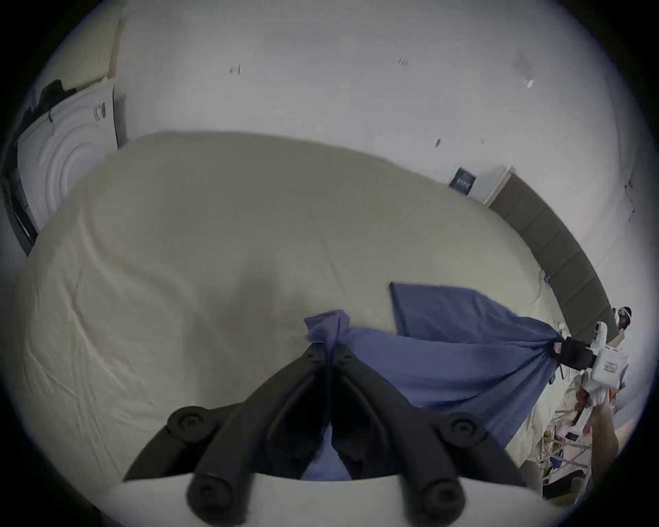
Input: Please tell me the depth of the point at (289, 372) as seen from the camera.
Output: 8 cm
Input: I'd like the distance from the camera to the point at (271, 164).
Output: 46 cm
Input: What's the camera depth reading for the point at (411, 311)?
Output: 27 cm
